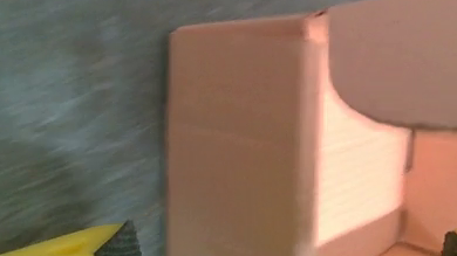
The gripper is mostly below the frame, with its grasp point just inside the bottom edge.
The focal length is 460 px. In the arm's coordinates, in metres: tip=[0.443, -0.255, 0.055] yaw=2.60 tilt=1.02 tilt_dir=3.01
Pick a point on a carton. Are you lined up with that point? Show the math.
Carton: at (333, 137)
Going straight down, the gripper lands at: (279, 243)
Gap right in the picture ≈ 0.073 m
Gap up in the picture ≈ 0.004 m
Picture right, in the arm's axes = (cos(yaw), sin(yaw)) = (cos(2.60), sin(2.60)) = (-0.857, 0.516)
Picture up, in the arm's axes = (-sin(yaw), cos(yaw)) = (-0.516, -0.857)
Move = gap right * picture right + gap up * picture up = 0.073 * (-0.857, 0.516) + 0.004 * (-0.516, -0.857) = (-0.065, 0.034) m
Goal = tip + move = (0.443, -0.255) + (-0.065, 0.034) = (0.378, -0.221) m
Distance to move = sqrt((-0.065)^2 + 0.034^2) = 0.073 m
Lined up (within 0.02 m)? 0.073 >= 0.02, so no
